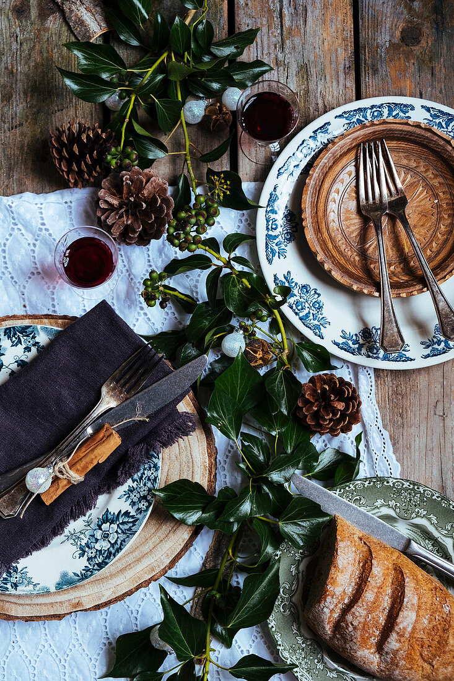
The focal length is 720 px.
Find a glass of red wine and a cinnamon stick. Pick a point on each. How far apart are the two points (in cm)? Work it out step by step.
Glass of red wine: pixel (266, 117), depth ≈ 68.8 cm
Cinnamon stick: pixel (85, 460), depth ≈ 62.0 cm
Gap in the image plane ≈ 35.5 cm
Depth gap = 68.8 - 62.0 = 6.8 cm
Total distance = sqrt(gap in the image plane^2 + depth gap^2) = sqrt(35.5^2 + 6.8^2) = 36.1 cm
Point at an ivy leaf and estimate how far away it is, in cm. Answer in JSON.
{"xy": [181, 629], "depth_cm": 61.1}
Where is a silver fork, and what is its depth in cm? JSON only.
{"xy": [374, 215], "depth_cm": 68.1}
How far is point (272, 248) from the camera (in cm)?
69.2
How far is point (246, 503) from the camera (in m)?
0.632
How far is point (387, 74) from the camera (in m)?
0.717
